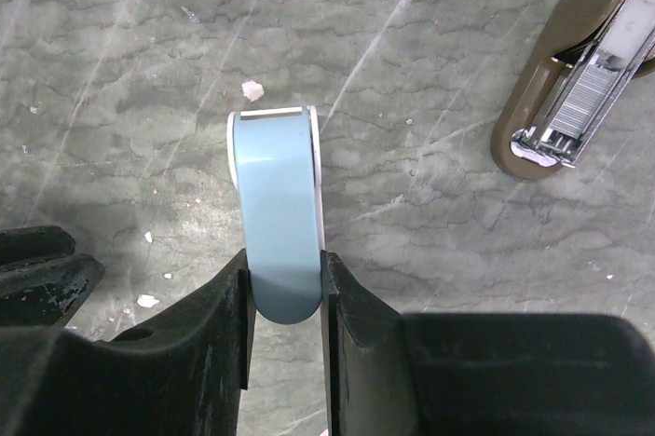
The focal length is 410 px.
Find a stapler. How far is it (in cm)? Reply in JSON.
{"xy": [616, 33], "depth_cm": 11.4}
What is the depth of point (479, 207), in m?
0.15
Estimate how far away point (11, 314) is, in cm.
11.2
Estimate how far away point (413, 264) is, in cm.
16.1
